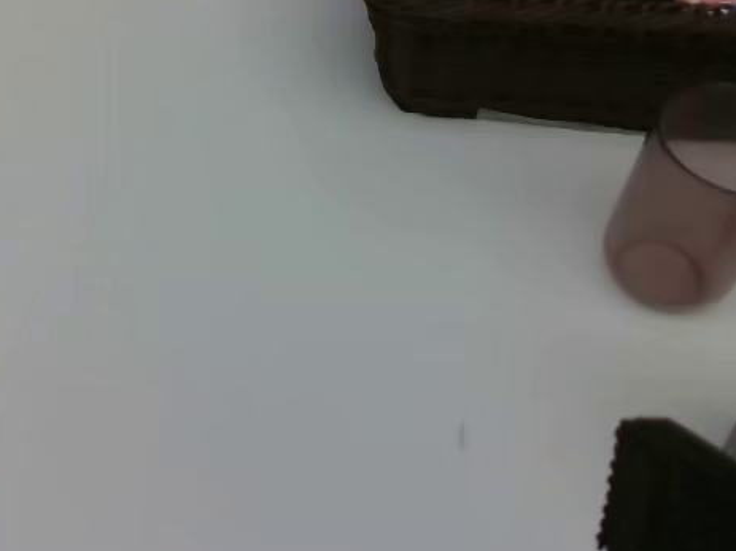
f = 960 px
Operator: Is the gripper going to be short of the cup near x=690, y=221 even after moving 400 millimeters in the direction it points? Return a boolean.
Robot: false
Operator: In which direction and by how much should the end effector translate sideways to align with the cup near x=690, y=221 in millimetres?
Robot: 179 to the right
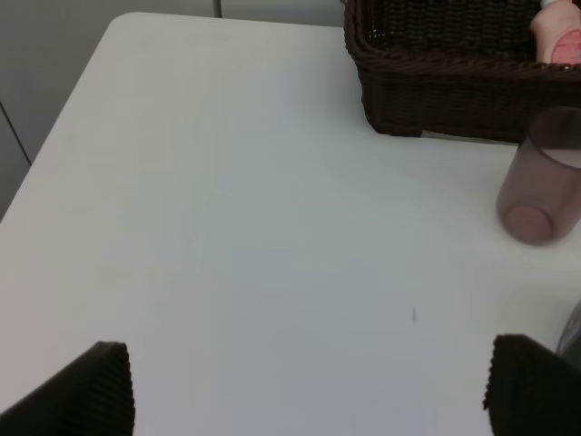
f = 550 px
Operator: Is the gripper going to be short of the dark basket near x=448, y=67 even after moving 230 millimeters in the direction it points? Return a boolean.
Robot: true
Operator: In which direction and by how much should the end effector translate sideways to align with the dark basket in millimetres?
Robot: 123 to the right
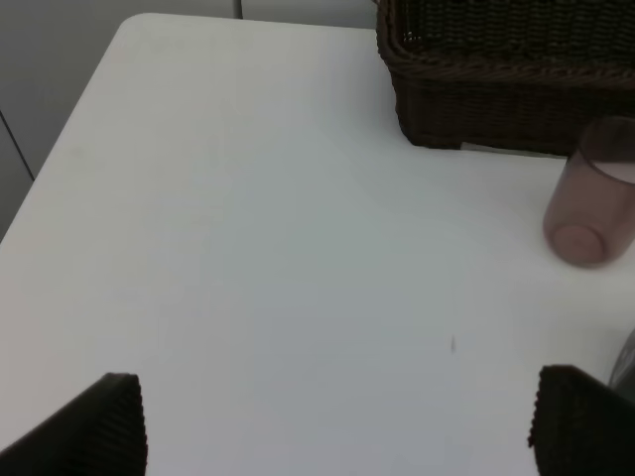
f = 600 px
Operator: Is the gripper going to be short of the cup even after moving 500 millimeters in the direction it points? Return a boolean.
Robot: false
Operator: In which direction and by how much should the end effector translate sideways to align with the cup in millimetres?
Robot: 182 to the right
